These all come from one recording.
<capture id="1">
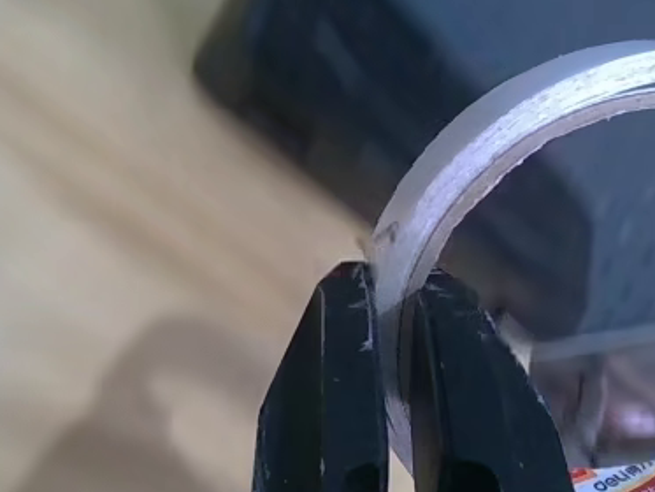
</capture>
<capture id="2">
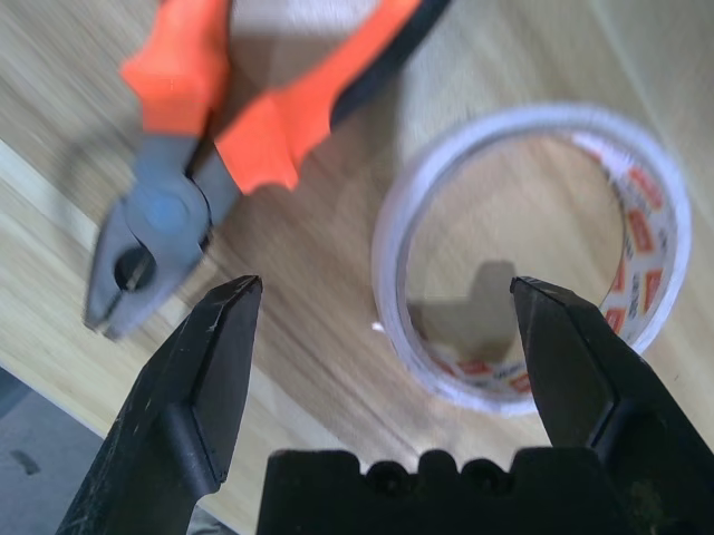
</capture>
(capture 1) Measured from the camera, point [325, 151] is 22 cm away.
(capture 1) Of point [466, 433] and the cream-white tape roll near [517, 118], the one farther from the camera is the cream-white tape roll near [517, 118].
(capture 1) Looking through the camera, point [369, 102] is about 23 cm away.
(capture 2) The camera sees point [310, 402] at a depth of 14 cm.
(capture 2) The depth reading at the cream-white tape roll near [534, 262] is 13 cm.
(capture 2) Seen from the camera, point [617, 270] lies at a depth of 14 cm.
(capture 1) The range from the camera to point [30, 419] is 16 cm.
